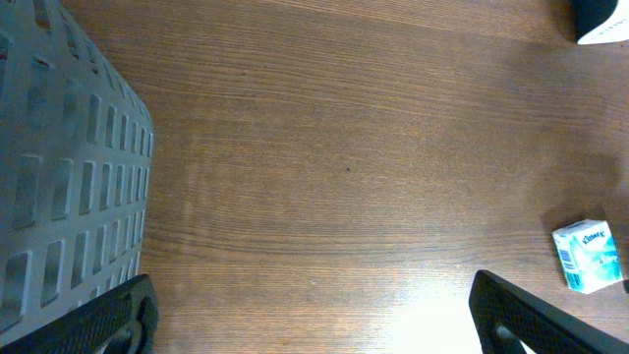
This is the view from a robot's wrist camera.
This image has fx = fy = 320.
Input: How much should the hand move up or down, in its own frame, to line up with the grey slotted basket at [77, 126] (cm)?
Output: up 2.9 cm
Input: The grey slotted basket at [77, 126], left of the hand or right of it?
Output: left
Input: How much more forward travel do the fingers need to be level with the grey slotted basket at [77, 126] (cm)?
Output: roughly 7.3 cm
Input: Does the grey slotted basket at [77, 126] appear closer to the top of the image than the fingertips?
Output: yes
